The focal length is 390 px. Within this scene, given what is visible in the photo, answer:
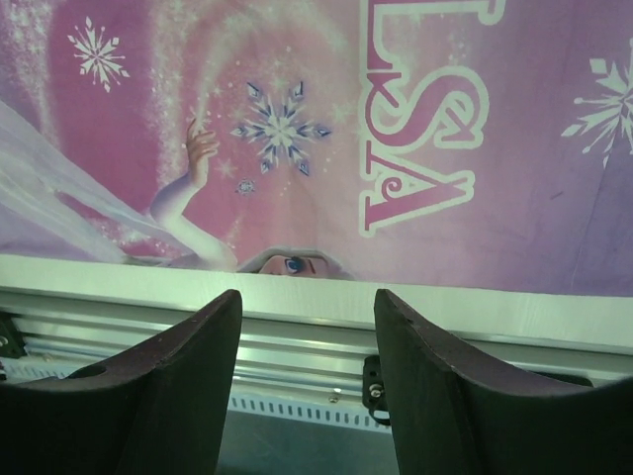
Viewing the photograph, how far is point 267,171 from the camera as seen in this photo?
28.5 centimetres

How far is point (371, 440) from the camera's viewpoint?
446 mm

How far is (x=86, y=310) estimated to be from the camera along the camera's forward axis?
42.2 centimetres

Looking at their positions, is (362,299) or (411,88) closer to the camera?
(411,88)

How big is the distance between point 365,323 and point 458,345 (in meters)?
0.268

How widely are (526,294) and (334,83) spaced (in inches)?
8.58

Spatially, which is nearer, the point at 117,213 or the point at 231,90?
the point at 231,90

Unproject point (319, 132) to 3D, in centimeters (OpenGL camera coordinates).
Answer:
(0.2, 7.4, -26.2)

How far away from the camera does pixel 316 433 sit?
45.7cm

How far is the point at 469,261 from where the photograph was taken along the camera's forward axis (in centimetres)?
29.5

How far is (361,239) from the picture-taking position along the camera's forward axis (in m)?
0.302

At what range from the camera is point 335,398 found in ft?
1.357

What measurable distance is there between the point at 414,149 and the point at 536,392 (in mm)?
220

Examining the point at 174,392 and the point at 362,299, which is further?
the point at 362,299

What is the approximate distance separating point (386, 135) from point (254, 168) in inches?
3.85

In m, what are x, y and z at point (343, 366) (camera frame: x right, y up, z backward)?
(0.027, -0.127, -0.390)

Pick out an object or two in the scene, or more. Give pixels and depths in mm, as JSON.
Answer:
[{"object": "mat", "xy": [298, 130], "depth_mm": 264}]

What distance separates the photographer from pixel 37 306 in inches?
17.06
